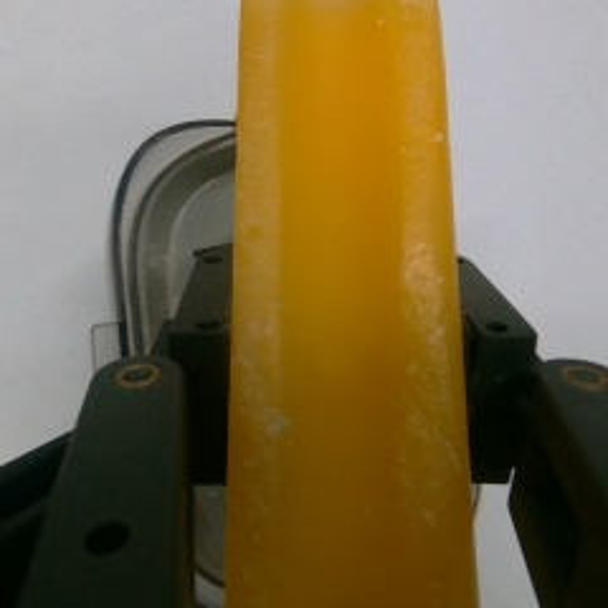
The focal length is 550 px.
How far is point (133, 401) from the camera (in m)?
0.071
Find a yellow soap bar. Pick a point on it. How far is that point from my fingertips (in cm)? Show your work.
Where the fingertips would meet: pixel (318, 280), depth ~ 10.8 cm
Yellow soap bar: pixel (348, 475), depth ~ 7.1 cm
Ahead = object depth - fingertip depth = 7.1 - 10.8 = -3.7 cm
Right of the fingertips ~ 0.2 cm
Down from the fingertips ~ 2.7 cm
Total distance = sqrt(ahead**2 + right**2 + down**2) = sqrt((-3.7)**2 + 0.2**2 + 2.7**2) = 4.6 cm
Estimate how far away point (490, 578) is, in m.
0.180
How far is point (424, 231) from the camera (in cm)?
7.7
